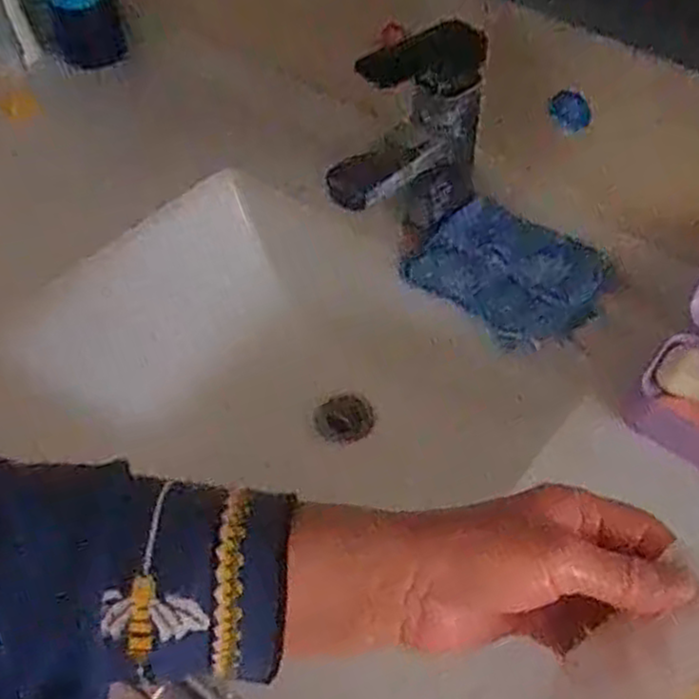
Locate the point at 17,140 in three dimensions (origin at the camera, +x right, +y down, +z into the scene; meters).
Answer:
(-0.377, -0.236, 0.917)

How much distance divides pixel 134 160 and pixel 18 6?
8.16 inches

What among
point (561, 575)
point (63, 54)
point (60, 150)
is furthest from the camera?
point (60, 150)

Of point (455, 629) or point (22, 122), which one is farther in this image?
point (22, 122)

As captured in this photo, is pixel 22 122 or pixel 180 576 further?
pixel 22 122

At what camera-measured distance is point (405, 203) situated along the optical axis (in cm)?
70.0

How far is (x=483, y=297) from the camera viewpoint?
0.659m

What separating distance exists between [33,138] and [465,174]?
52.9 centimetres

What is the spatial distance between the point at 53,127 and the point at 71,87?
0.199 feet

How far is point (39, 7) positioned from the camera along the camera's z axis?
79.5 cm

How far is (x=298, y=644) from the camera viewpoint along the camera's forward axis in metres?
0.308

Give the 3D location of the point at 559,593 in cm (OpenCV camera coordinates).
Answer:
(8.5, 9.9, 29.1)

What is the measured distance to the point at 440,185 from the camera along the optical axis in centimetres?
69.0

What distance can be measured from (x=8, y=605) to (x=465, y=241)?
0.493 m

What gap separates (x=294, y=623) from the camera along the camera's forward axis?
307mm

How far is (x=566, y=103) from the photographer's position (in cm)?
63.5

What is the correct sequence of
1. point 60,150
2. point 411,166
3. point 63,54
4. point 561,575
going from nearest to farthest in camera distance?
point 561,575
point 411,166
point 63,54
point 60,150

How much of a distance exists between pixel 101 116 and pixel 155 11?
16.0 centimetres

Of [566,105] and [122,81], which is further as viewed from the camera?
[122,81]

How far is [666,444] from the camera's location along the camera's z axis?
1.773 feet

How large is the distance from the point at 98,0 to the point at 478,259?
0.457 metres

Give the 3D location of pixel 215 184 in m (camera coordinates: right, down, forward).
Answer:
(-0.124, -0.153, 0.736)

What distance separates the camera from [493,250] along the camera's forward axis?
0.670m
